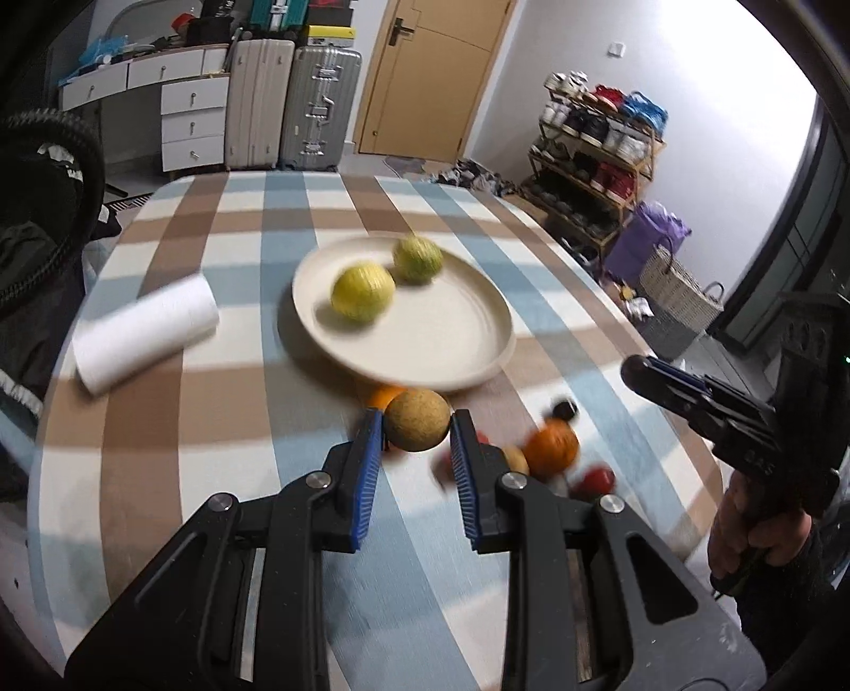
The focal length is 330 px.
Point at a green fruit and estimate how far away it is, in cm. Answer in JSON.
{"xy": [364, 288], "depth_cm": 24.3}
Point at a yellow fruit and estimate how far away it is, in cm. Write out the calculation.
Position in the image: (417, 416)
Endpoints: (384, 420), (449, 420)
Size in pixels = 449 - 384 = 65 px
Actual size ≈ 2.4 cm
Distance from the camera = focal length · actual size / size in pixels = 330 · 2.4 / 65 = 12.2 cm
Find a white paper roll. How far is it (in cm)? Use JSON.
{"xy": [149, 329], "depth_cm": 17.4}
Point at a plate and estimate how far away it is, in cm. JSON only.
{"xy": [444, 334], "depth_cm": 29.5}
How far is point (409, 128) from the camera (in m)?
2.072
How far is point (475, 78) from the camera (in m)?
1.898
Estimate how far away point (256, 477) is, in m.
0.167
